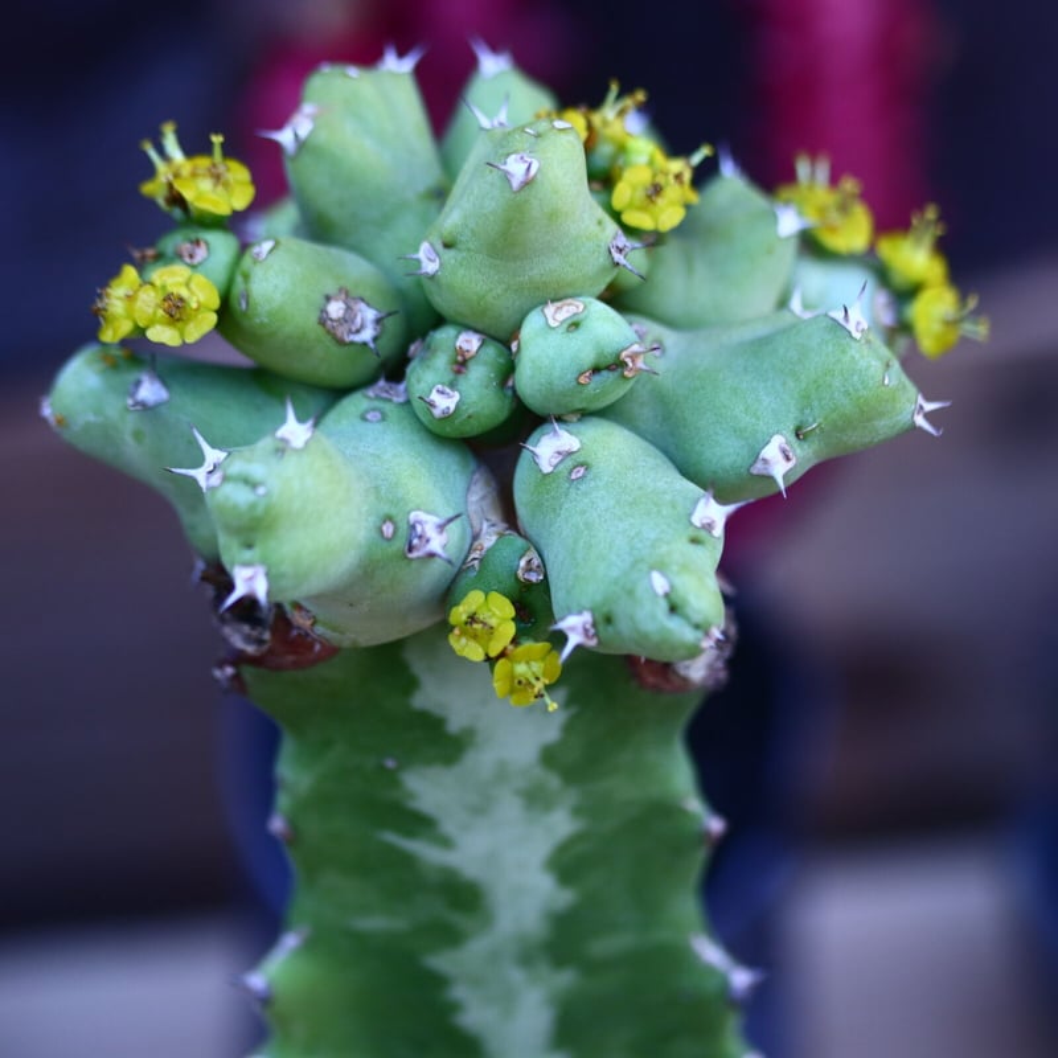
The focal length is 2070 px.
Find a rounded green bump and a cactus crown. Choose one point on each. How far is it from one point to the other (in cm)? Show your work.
Rounded green bump: pixel (623, 541), depth ≈ 14.1 cm
Cactus crown: pixel (497, 368), depth ≈ 15.4 cm
Gap in the image plane ≈ 1.6 cm
Depth gap = 15.4 - 14.1 = 1.3 cm
Straight-line distance = √(gap in the image plane² + depth gap²) = √(1.6² + 1.3²) = 2.1 cm
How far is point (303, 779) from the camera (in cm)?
17.3
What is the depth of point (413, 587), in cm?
15.0
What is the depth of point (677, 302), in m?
0.17
